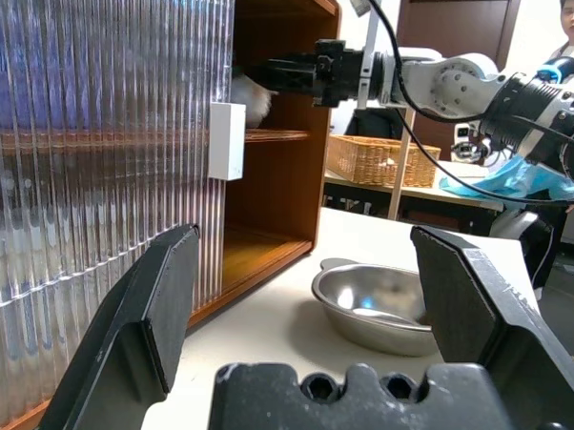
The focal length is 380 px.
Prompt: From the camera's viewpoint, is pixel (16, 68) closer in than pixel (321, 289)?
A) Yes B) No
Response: A

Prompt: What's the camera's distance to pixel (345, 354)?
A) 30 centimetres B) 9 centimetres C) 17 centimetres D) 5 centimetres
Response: A

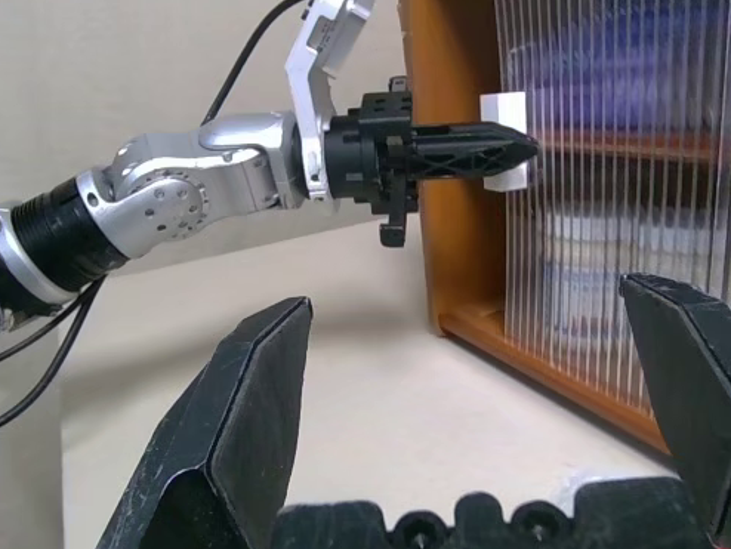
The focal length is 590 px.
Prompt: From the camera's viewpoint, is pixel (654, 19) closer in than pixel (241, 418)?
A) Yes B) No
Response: B

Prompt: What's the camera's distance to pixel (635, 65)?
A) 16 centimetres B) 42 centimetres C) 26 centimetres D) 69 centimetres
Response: C

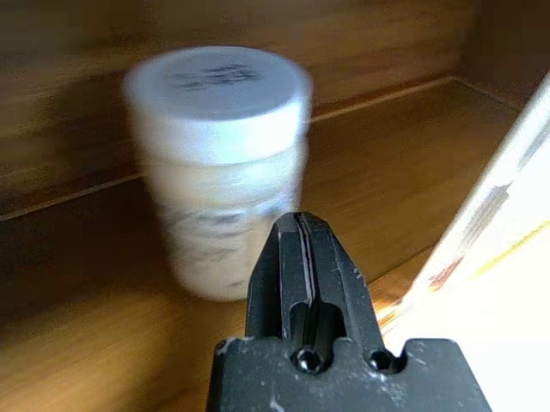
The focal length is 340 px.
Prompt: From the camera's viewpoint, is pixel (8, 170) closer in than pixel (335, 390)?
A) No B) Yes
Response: A

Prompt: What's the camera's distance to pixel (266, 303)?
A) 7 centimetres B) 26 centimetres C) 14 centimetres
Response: A

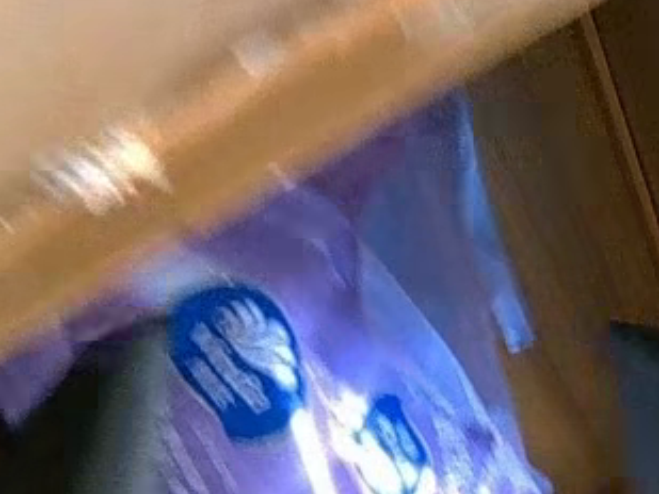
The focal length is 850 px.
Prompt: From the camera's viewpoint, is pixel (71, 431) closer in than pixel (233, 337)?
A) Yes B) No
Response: A

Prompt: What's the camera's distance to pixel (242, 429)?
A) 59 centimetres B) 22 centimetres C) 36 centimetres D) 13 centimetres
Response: D

